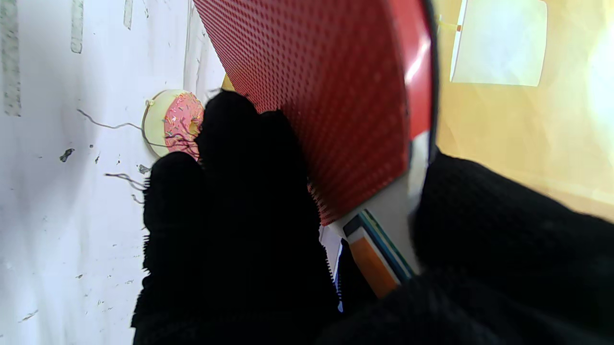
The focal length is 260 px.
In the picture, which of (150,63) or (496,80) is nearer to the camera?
(150,63)

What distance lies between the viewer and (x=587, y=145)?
1.548 ft

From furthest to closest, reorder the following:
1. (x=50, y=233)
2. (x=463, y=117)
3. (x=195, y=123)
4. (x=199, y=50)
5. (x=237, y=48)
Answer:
(x=463, y=117), (x=199, y=50), (x=195, y=123), (x=50, y=233), (x=237, y=48)

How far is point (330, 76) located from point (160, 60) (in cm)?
27.9

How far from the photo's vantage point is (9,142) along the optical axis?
6.23 inches

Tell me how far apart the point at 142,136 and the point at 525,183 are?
1.969 ft

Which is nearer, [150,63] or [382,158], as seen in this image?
[382,158]

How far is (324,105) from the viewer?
78 millimetres

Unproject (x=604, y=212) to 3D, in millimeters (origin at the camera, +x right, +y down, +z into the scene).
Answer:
(533, 72, 456)

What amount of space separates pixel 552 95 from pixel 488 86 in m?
0.121

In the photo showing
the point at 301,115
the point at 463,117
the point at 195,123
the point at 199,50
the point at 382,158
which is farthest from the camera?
the point at 463,117

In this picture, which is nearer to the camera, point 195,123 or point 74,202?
point 74,202

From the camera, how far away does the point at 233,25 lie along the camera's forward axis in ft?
0.368

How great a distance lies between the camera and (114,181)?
25.3cm

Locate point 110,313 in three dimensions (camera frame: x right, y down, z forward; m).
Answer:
(-0.217, 0.156, 0.288)

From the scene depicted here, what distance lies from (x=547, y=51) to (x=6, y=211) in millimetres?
782

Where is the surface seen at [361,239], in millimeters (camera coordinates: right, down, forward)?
(19, 23, 89)

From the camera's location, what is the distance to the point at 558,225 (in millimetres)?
50

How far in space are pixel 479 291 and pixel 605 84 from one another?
715mm

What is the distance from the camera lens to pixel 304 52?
75 mm

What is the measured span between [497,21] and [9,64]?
69.6 cm

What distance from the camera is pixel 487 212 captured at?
58mm

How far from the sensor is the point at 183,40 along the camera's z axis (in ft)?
1.018
